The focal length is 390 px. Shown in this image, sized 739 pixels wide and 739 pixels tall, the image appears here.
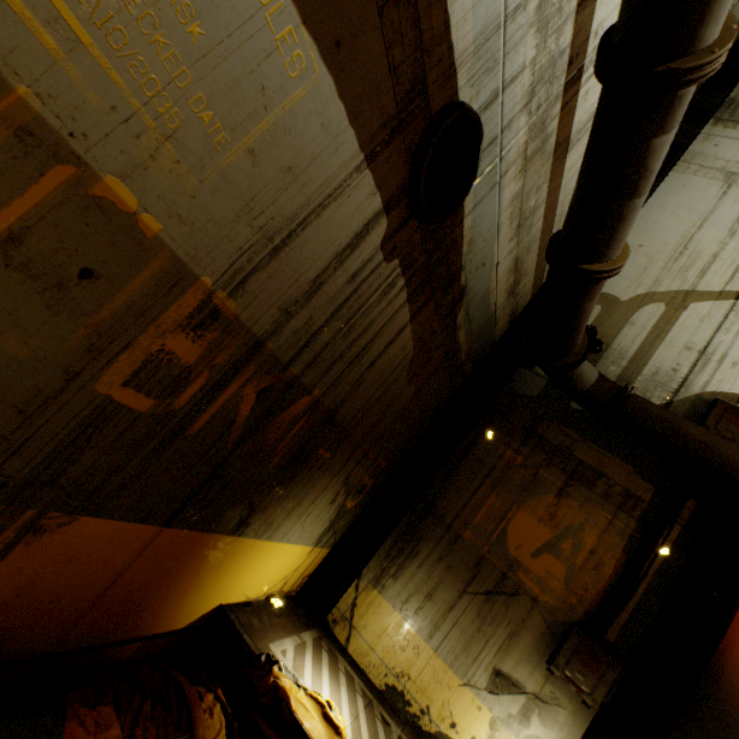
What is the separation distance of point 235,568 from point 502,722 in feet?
11.8

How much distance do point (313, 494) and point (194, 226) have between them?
3.16 metres

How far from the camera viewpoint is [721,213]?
6574 millimetres

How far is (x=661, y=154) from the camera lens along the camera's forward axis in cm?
257

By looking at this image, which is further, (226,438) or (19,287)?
(226,438)

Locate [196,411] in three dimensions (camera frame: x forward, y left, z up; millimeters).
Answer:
(2357, 1066, -255)

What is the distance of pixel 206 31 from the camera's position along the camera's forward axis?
1.44m

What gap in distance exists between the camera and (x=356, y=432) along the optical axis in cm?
421

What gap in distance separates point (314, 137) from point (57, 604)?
3118 millimetres

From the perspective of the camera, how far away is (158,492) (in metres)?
2.47

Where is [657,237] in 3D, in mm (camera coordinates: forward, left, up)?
(6684, -4940, 2264)

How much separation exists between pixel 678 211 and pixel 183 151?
8.29 m

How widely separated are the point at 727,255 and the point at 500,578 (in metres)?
6.16

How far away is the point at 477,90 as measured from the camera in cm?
276

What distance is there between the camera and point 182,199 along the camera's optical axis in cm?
167

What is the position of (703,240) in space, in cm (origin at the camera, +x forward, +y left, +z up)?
(645, -551, 214)

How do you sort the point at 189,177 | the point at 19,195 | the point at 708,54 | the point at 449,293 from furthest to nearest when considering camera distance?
the point at 449,293 > the point at 708,54 > the point at 189,177 > the point at 19,195

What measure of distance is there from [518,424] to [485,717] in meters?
3.62

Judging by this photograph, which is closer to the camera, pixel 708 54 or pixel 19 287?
pixel 19 287

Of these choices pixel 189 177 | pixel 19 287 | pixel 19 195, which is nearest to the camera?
pixel 19 195

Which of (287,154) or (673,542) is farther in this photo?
(673,542)

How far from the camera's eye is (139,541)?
8.42 ft

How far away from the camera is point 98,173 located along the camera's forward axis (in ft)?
4.63
